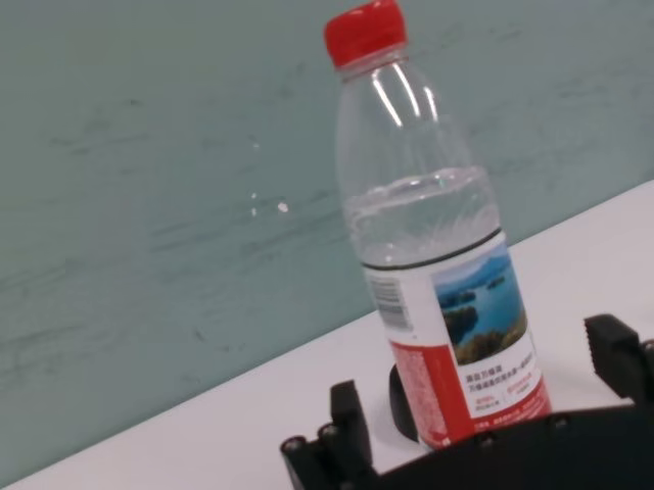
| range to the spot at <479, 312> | 24.6 centimeters |
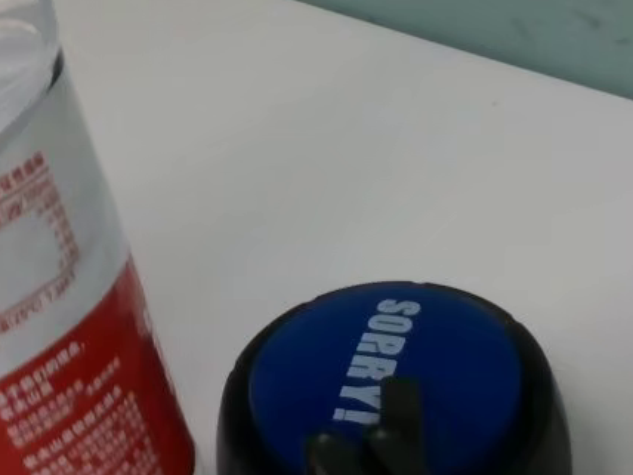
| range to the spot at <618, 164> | 33.2 centimeters |
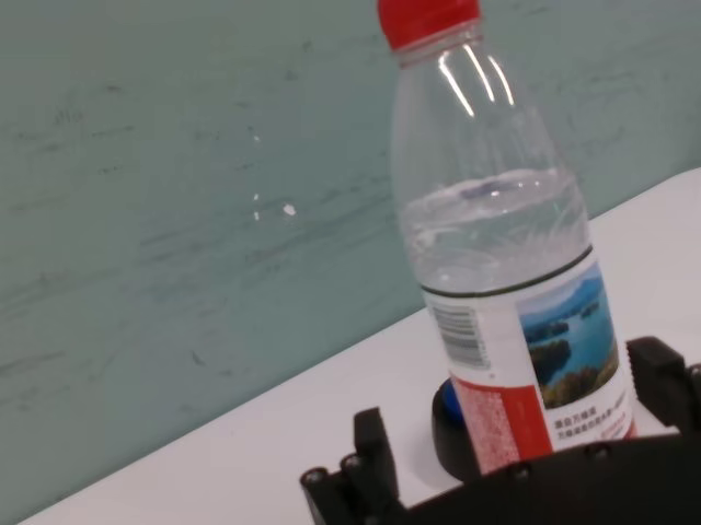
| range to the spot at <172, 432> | 48.1 centimeters |
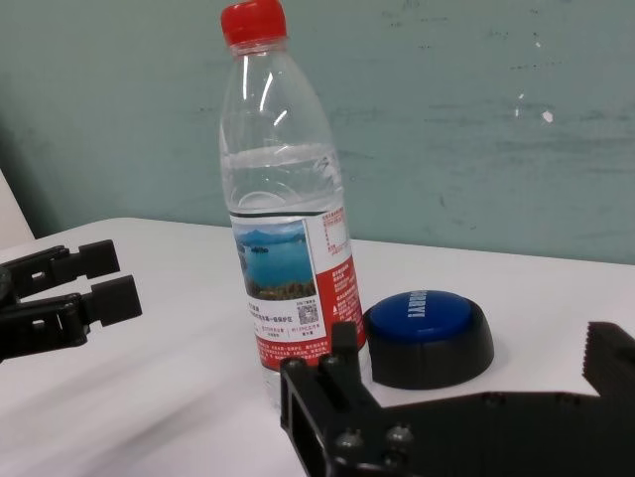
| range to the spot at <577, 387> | 34.3 centimeters |
